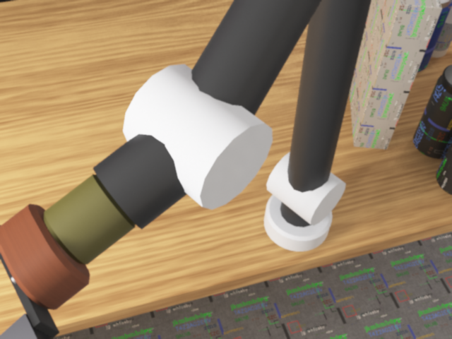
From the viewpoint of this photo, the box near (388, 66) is 88.2 cm away.
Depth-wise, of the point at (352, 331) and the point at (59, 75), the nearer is the point at (59, 75).
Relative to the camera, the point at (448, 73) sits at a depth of 91.6 cm.
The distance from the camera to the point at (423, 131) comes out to 98.4 cm.
